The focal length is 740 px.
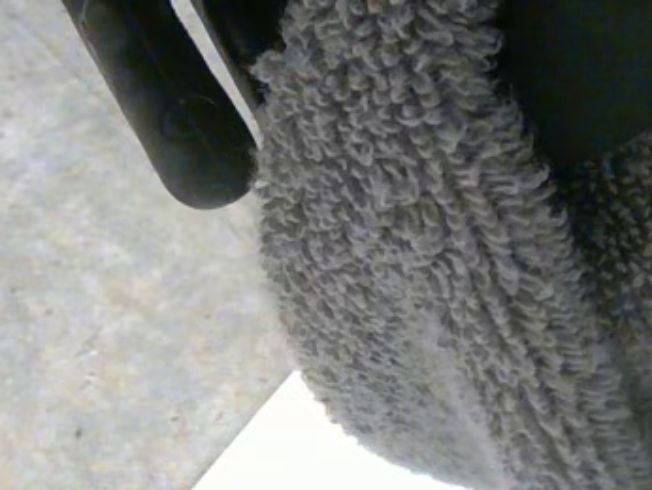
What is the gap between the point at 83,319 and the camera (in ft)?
2.003

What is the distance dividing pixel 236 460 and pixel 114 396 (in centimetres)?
11.0

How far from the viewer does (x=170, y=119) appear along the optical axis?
12.4 centimetres

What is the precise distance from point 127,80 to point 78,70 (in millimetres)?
522

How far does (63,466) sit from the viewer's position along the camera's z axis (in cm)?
60.7

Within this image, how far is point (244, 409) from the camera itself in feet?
2.124

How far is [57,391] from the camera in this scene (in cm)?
60.5

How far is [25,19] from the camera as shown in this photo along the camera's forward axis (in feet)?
1.947

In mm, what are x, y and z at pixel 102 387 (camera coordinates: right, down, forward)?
(-174, 111, 615)

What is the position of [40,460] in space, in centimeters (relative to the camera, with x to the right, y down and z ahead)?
(-21.6, 16.4, 60.2)

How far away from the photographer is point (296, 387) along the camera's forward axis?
2.043 feet

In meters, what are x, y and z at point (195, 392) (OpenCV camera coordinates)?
(-0.106, 0.121, 0.636)

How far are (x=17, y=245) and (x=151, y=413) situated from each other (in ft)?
0.553

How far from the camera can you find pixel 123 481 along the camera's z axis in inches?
24.43

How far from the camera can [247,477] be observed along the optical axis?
562 millimetres
